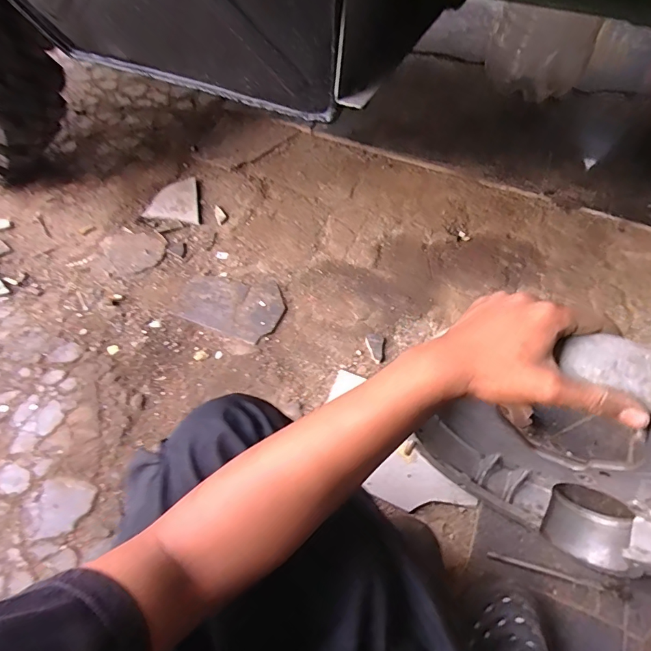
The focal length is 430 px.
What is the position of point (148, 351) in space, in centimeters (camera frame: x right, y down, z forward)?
(-31.3, 4.7, 76.5)

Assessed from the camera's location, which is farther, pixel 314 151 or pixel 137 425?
pixel 314 151

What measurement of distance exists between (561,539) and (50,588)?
603mm

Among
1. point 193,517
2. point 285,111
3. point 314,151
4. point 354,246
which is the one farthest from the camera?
point 314,151

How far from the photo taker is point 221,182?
1.02 metres

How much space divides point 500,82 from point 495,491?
1.02 m

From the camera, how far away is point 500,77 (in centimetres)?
111.7

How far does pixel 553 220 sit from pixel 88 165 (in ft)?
3.45

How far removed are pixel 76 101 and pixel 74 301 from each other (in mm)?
635

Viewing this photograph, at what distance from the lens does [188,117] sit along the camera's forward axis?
1118 millimetres

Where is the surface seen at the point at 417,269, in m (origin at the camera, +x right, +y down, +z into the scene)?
(0.184, -0.113, 0.868)

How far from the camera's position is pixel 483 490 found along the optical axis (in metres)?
0.60

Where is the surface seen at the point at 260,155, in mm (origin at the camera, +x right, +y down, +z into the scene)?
(-158, -415, 1058)

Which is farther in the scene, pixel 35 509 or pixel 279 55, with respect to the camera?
pixel 35 509

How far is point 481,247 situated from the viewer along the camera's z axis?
2.950 feet

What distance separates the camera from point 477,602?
0.53 meters

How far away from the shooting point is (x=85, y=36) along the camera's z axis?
59.4cm

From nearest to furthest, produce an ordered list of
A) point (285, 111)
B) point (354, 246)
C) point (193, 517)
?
point (193, 517) < point (285, 111) < point (354, 246)

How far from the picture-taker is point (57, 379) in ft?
2.34

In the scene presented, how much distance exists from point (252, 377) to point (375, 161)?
1.993ft

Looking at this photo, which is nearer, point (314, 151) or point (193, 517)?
point (193, 517)

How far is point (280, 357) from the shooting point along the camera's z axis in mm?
767

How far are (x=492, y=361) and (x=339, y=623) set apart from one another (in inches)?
10.33
